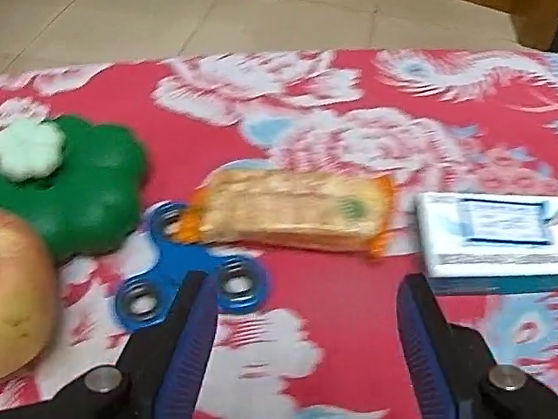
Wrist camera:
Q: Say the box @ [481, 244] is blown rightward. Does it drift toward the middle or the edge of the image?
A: the edge
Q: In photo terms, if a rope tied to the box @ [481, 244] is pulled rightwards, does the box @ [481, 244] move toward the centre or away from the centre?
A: away from the centre
